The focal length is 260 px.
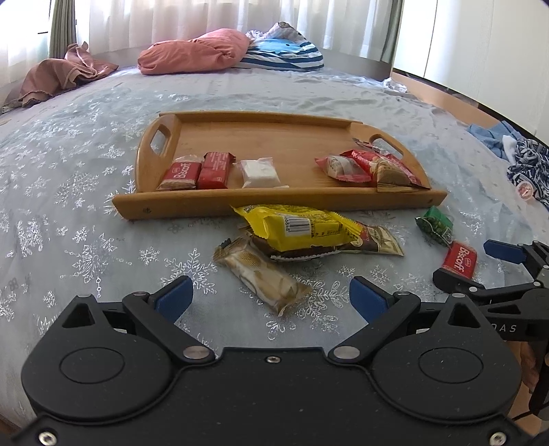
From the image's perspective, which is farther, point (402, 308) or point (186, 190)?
point (186, 190)

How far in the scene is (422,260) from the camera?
8.11 inches

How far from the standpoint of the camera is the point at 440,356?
4.9 cm

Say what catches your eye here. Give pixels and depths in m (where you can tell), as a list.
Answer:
- bed (69, 213): 0.194 m
- beige wafer bar (261, 274): 0.167 m
- yellow packet (299, 227): 0.172 m
- wooden tray (220, 206): 0.218 m
- clear-wrapped white sweet (259, 173)

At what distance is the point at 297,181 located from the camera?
281 mm

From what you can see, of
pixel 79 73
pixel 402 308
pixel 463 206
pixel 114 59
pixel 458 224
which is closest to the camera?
pixel 402 308

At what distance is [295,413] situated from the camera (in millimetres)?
40

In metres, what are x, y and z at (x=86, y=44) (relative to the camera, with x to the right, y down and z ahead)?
(-1.165, -1.072, 0.983)

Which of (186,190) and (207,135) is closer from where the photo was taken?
(186,190)

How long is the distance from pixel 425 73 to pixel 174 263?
156.8 cm

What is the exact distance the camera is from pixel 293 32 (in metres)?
1.162

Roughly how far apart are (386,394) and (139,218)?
0.221m

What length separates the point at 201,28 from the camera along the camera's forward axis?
4.103 ft

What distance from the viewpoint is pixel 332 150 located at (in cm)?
36.5

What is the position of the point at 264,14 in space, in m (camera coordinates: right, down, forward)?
(-0.057, -1.294, 1.271)

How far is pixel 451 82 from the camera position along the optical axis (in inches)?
37.33

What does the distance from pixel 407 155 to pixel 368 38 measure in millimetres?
1662

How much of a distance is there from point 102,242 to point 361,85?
1.217 meters
